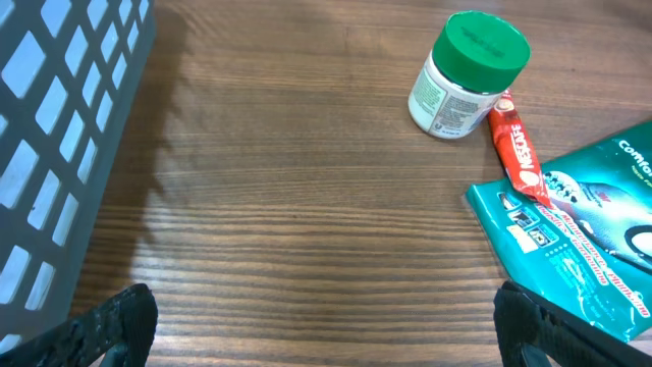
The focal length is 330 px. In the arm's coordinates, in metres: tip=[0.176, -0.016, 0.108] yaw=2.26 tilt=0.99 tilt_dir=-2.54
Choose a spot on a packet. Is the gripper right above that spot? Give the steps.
Packet: pixel (574, 246)
Going straight down, the gripper lands at: (299, 339)
Gap right in the image ≈ 0.195 m
Gap up in the image ≈ 0.062 m
Image right, in the arm's axes = (cos(yaw), sin(yaw)) = (cos(2.26), sin(2.26)) = (-0.636, 0.772)
Image up, in the arm's axes = (-sin(yaw), cos(yaw)) = (-0.772, -0.636)
Move = gap right × image right + gap up × image up = 0.195 × (-0.636, 0.772) + 0.062 × (-0.772, -0.636) = (-0.172, 0.111) m
Goal = tip + move = (0.176, -0.016) + (-0.172, 0.111) = (0.004, 0.095) m
Length of the move = √((-0.172)² + 0.111²) = 0.205 m
Lined up (within 0.02 m)? 0.205 ≥ 0.02, so no
